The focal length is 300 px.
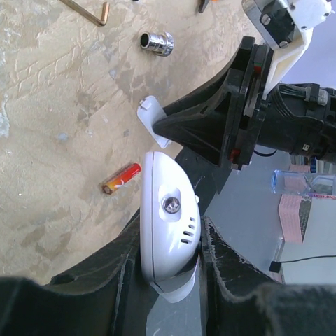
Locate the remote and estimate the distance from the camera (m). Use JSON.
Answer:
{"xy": [169, 210], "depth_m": 0.100}

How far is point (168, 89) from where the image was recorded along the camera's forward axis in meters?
0.34

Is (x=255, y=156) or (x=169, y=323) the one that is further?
(x=255, y=156)

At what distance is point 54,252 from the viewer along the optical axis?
0.23 m

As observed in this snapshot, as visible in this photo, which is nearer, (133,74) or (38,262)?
(38,262)

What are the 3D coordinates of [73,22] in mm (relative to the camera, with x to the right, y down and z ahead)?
(-70, -108, 230)

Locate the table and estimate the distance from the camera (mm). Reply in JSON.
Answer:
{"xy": [52, 140], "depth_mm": 224}

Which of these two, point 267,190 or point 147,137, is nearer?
point 147,137

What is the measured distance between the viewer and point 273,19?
17.8cm

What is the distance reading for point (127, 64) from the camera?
28.1 cm

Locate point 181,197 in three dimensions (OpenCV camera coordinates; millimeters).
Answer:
(5, 10, 101)

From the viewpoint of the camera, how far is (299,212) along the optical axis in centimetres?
77.2

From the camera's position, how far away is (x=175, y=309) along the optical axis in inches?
15.00

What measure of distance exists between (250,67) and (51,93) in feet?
0.48

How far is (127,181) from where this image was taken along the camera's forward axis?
0.964 feet

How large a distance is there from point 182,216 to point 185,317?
1.167 feet

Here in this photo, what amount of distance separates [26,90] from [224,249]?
171 millimetres

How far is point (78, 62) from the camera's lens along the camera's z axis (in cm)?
23.7
